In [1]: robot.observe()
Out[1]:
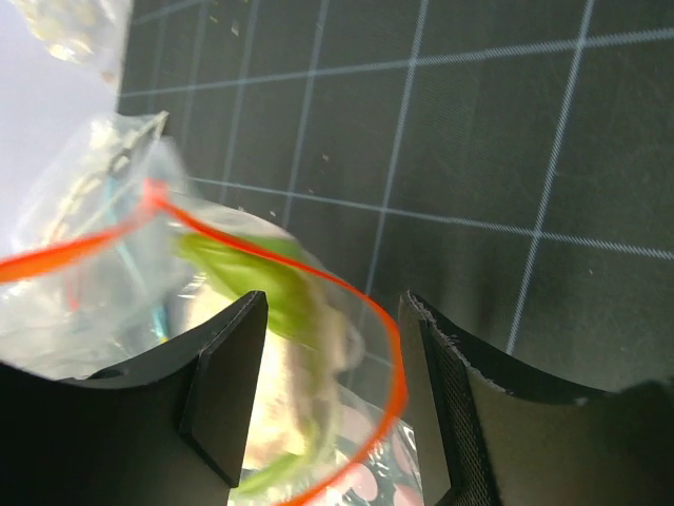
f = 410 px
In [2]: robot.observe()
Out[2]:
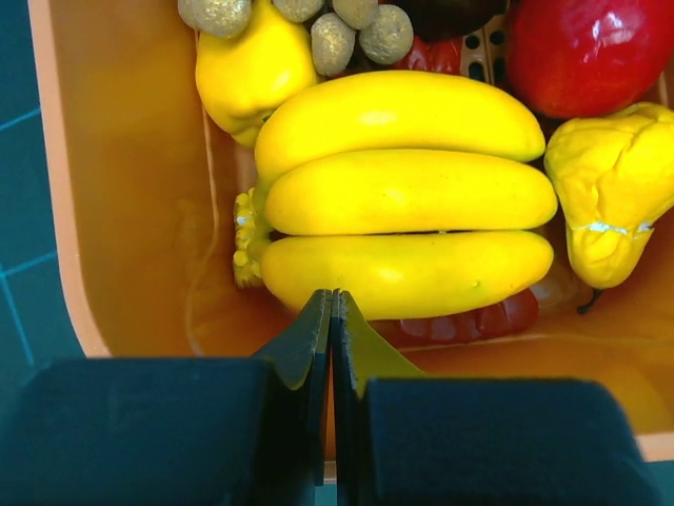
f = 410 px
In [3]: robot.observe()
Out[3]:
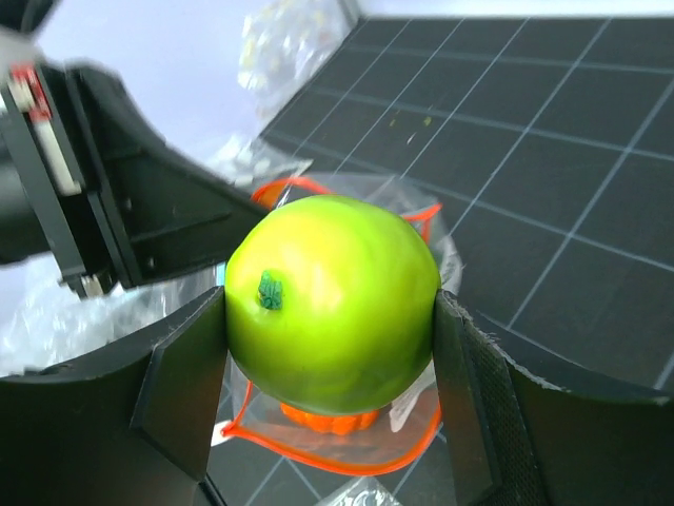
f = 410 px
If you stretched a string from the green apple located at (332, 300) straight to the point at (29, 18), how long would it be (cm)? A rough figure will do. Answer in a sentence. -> From the green apple located at (332, 300) to the point at (29, 18) it is 19 centimeters.
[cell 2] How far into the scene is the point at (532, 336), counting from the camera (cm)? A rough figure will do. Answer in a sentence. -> The camera sees the point at (532, 336) at a depth of 21 centimeters.
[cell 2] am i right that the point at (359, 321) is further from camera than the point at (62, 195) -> nope
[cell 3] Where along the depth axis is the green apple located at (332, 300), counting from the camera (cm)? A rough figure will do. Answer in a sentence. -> The range from the camera to the green apple located at (332, 300) is 12 centimeters.
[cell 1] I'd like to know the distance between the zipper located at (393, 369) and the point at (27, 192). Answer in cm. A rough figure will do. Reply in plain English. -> Straight-line distance, the zipper located at (393, 369) to the point at (27, 192): 63 centimeters.
